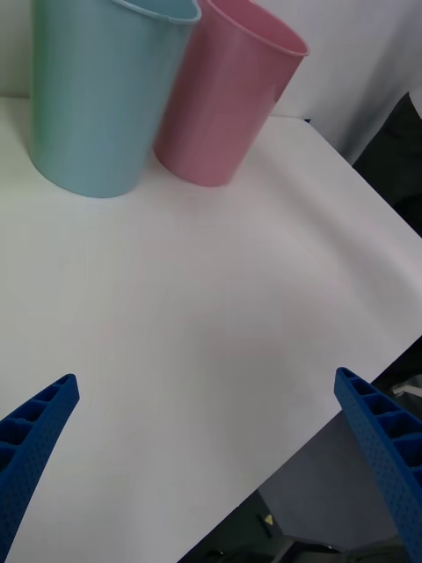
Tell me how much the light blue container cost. Can't tell its price from the photo.
Which one is farther, camera-wise: the pink bin near (229,98) or the blue bin near (100,98)? Reply in plain English. I'd go with the pink bin.
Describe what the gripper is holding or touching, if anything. The gripper's blue fingers are open and do not appear to be holding anything.
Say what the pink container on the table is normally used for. It is normally used for holding trash or other small items.
distance camera the point at (149,167)
Roughly is fine. Reply in plain English. Its depth is about 20 inches.
